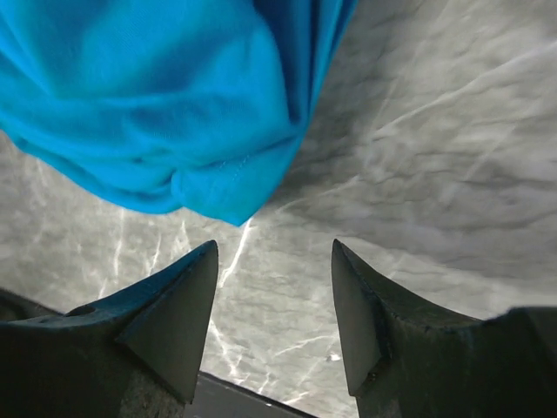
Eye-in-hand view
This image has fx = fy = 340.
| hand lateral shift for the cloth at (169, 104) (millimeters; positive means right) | -32 |
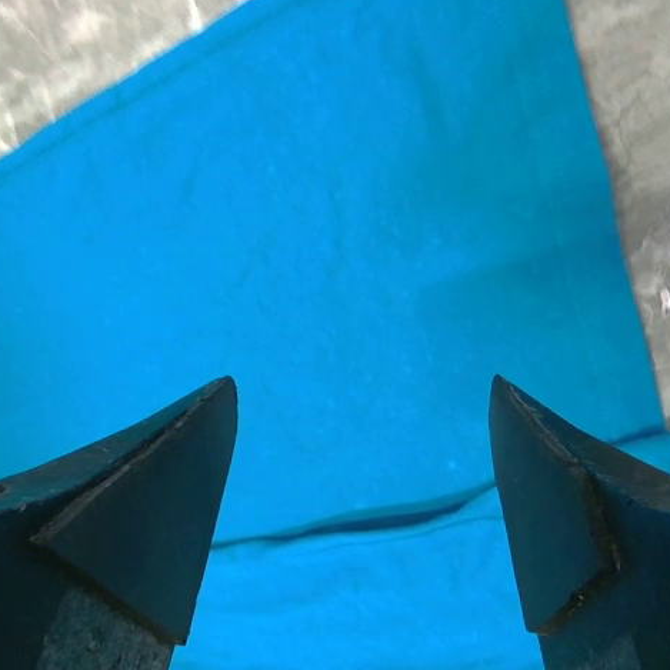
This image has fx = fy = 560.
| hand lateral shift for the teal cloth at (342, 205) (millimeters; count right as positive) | -10 |
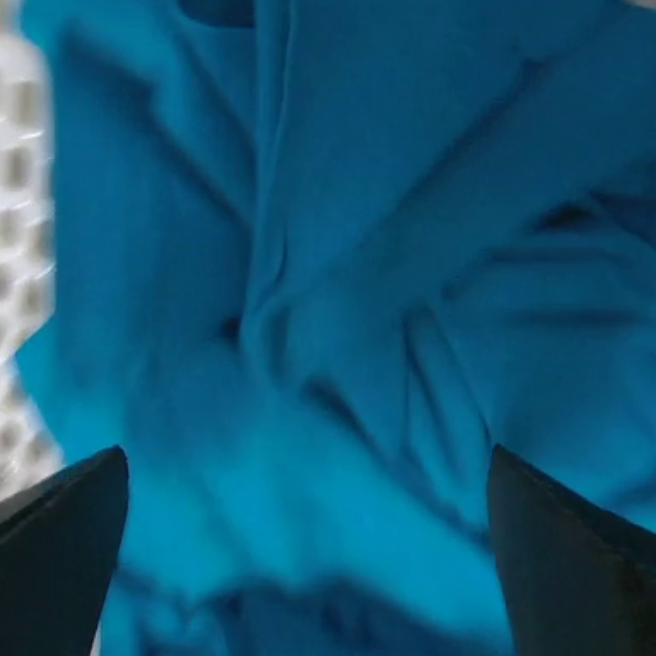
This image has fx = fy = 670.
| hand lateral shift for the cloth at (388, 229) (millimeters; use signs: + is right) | 17 |
